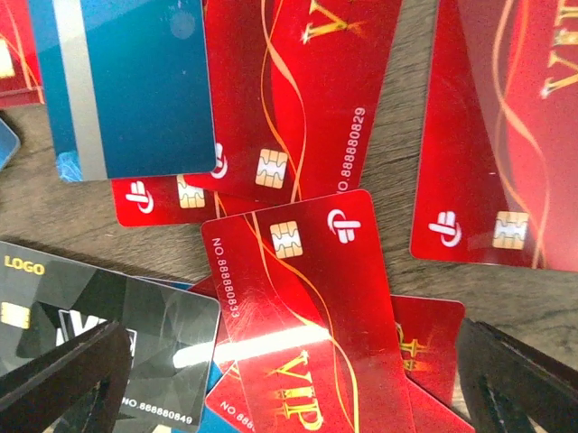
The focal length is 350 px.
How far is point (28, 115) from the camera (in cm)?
11.7
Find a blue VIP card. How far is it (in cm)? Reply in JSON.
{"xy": [123, 63], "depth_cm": 10.6}
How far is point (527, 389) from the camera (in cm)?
6.7
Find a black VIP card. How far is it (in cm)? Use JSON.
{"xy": [55, 298], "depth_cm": 12.5}
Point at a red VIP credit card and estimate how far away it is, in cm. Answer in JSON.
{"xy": [313, 337], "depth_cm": 11.4}
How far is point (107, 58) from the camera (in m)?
0.106
